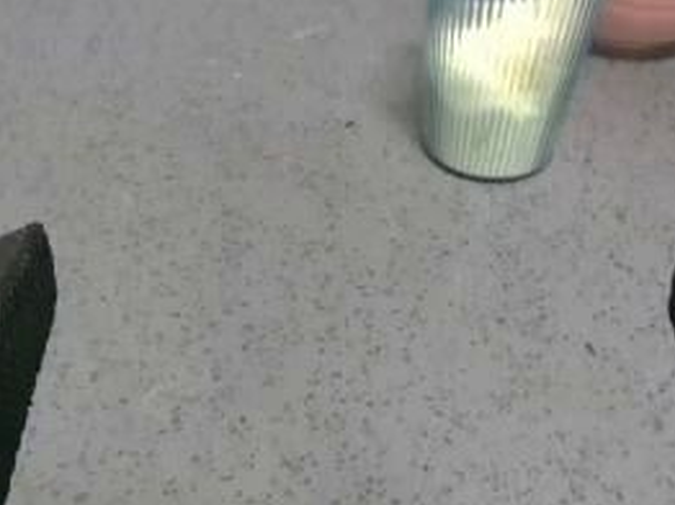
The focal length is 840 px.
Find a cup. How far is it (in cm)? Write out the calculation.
Location: (513, 45)
Edge pixels: (425, 25), (580, 64)
Size in pixels = √((580 − 425)² + (64 − 25)²) = 160 px
Physical size ≈ 7.3 cm
Depth = focal length × physical size / size in pixels = 840 × 7.3 / 160 = 38.3 cm
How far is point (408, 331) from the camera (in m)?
0.358
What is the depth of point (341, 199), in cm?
42.0
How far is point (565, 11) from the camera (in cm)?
35.5
